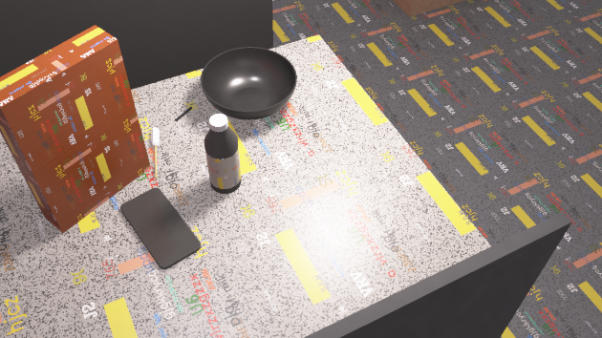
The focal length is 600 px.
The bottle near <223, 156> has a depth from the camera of 103 centimeters.
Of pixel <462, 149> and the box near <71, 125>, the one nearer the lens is the box near <71, 125>.
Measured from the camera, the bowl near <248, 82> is 130 centimeters away.
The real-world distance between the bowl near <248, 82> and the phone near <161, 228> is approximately 40 centimeters.
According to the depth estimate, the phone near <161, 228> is 106 centimeters from the camera.
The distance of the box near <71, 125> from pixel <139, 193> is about 22 centimeters.
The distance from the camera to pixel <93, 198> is 107 centimeters.
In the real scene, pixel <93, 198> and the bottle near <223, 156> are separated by 24 centimeters, point to point.
